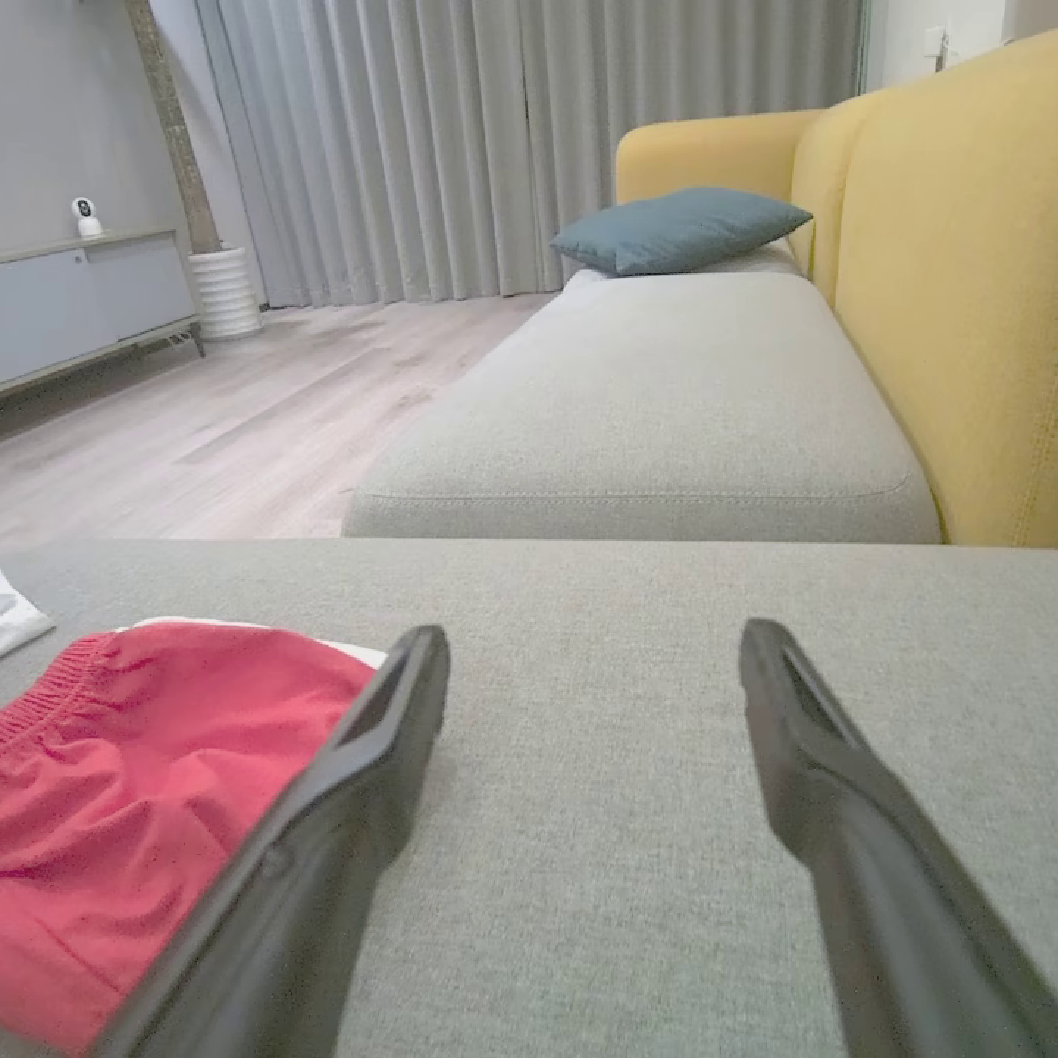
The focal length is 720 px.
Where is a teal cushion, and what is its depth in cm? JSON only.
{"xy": [672, 232], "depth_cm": 157.3}
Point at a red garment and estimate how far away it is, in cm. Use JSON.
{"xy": [44, 835], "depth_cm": 22.4}
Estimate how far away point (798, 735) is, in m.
0.085
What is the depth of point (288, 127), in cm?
349.8
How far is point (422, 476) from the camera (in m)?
0.687
